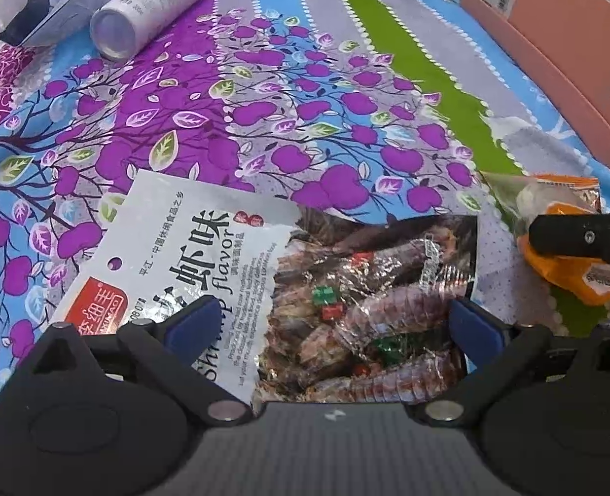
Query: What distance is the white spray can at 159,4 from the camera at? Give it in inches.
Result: It's roughly 10.4 inches from the lens.
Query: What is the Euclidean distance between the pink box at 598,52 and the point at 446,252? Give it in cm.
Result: Around 23.8 centimeters, point to point.
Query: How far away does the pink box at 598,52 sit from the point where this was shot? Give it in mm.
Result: It's 198 millimeters away.
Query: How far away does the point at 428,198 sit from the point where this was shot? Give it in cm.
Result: About 19.3 centimeters from the camera.
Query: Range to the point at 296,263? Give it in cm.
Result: Around 16.1 centimeters.
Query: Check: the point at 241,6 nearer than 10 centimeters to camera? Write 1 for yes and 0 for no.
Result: 0
